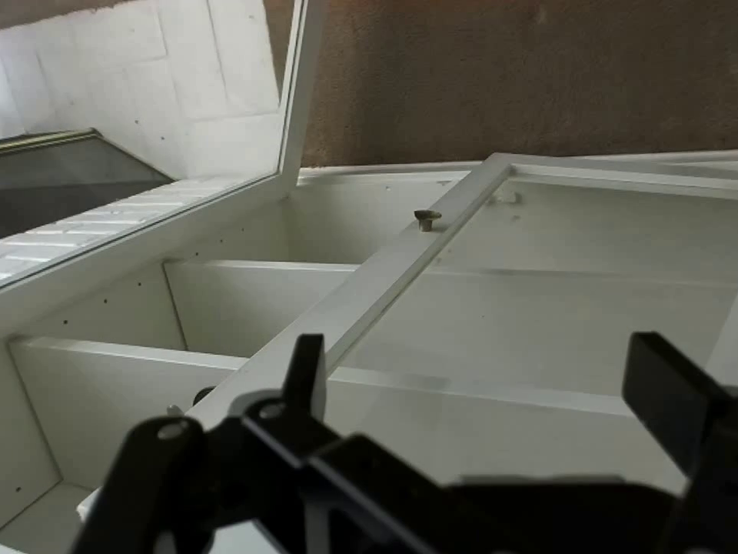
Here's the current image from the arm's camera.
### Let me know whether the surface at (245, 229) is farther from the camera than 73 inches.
nope

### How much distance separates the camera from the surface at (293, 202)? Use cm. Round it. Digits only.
141

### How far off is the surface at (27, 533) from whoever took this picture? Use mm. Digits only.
799

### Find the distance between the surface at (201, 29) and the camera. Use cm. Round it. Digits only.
145

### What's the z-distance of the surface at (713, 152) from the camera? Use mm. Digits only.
1076

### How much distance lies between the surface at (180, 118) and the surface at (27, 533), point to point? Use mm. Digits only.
1134

